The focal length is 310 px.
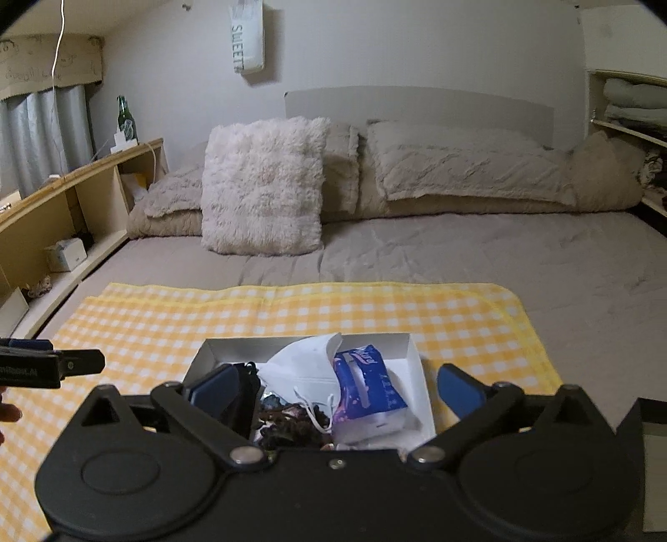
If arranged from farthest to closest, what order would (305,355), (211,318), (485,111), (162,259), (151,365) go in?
1. (485,111)
2. (162,259)
3. (211,318)
4. (151,365)
5. (305,355)

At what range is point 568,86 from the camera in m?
0.911

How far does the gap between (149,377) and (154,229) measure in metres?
0.652

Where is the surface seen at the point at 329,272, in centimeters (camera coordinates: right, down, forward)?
(-2.6, -3.6, 68.8)

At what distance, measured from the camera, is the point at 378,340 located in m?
0.447

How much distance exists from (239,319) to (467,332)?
0.418 meters

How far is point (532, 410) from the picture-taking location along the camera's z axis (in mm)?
76

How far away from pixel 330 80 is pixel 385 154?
0.438 meters

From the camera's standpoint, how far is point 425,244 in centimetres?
77.1

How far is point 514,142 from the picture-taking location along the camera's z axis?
92.0 centimetres

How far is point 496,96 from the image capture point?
100.0 centimetres

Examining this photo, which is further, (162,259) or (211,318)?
(162,259)

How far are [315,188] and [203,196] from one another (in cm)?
33.8

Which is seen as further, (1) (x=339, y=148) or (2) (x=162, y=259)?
(1) (x=339, y=148)

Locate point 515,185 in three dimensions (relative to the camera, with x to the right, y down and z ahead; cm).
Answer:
(55.8, -33.4, 84.4)

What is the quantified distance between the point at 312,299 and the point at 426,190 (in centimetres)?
50.7

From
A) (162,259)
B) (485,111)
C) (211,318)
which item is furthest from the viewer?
(485,111)

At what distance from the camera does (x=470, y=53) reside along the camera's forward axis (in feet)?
2.968

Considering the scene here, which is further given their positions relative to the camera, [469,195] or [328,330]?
[469,195]

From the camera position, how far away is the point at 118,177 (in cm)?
84.1

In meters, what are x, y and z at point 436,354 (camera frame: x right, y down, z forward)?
(0.150, 0.103, 0.466)

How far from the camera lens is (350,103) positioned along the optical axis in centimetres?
105.7

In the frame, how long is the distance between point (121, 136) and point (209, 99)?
397mm
